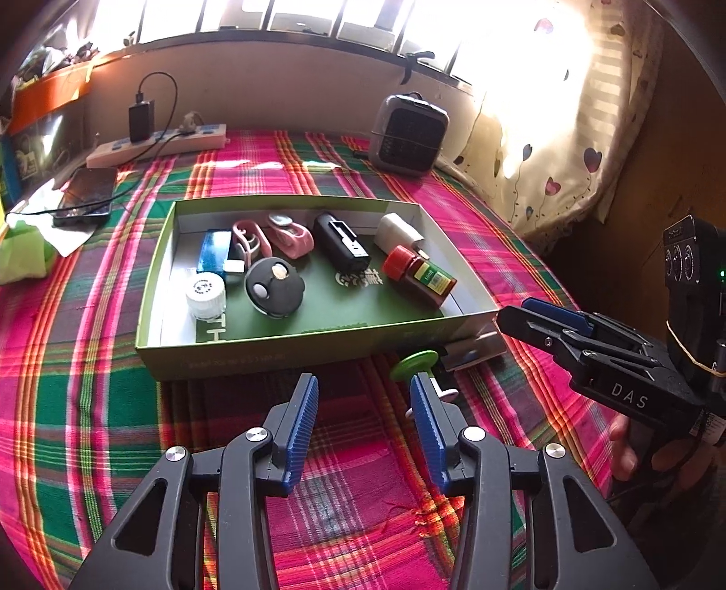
Out of the red-capped bottle at (420, 275) and pixel (493, 430), which one is the farther away?
The red-capped bottle at (420, 275)
Pixel (370, 519) — depth? Report lengths in centimeters.
11.6 cm
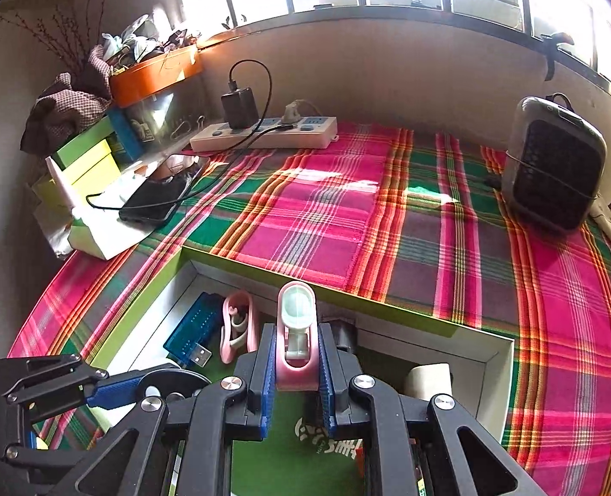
Out of the pink clip at (295, 326) and pixel (229, 163), which one is the farther away?
Pixel (229, 163)
Pixel (398, 256) — depth? Report lengths in centimeters.
20.5 cm
